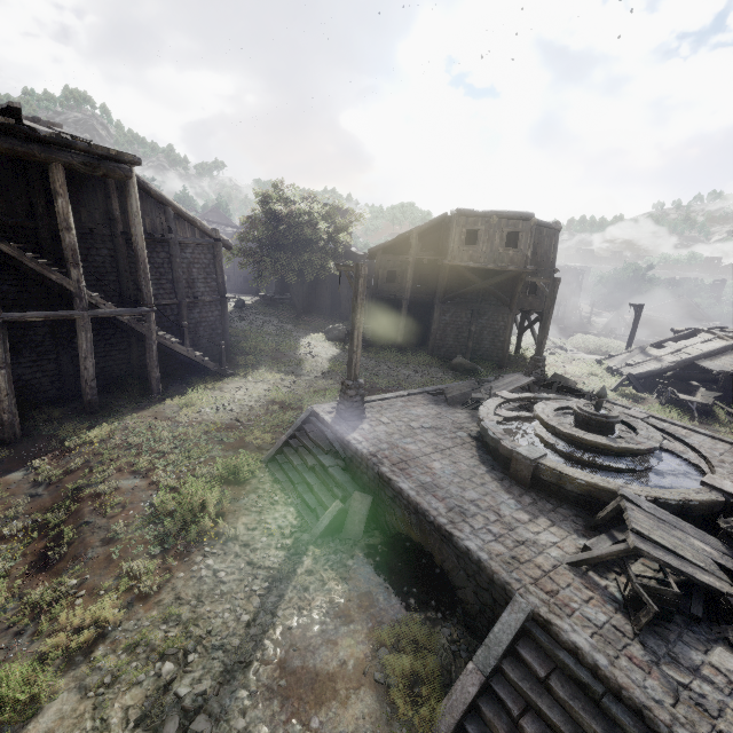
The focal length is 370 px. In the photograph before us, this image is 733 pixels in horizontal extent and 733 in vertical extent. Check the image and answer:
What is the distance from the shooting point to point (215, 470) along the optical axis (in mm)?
10703

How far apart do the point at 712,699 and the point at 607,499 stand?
11.5 ft

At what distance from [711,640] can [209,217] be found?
2826 inches

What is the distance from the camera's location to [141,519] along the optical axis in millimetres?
8906

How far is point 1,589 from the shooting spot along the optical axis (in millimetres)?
7469

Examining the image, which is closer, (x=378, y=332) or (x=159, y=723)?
(x=159, y=723)

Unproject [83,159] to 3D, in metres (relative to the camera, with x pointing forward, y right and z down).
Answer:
(12.14, -9.39, -6.85)

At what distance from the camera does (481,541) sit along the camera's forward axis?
7.02 meters

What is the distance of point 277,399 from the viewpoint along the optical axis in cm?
1634

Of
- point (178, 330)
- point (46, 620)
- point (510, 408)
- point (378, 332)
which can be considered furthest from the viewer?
point (378, 332)

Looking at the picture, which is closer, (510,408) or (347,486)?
(347,486)

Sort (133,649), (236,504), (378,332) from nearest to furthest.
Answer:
(133,649) < (236,504) < (378,332)

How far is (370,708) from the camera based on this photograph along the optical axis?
5.57 meters

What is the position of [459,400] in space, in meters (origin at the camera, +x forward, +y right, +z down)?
(13.84, 3.52, 1.28)

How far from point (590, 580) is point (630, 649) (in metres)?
1.19

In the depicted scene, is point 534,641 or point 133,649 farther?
point 133,649

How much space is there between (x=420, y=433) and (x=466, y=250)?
14846 millimetres

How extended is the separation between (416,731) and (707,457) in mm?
9700

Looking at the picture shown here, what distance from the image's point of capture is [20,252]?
11.4m

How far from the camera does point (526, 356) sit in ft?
92.7

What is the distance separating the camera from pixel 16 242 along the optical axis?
12852 millimetres

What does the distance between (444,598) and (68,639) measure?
6772 millimetres

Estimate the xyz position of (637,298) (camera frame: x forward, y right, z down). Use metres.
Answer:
(67.69, 50.03, -12.59)
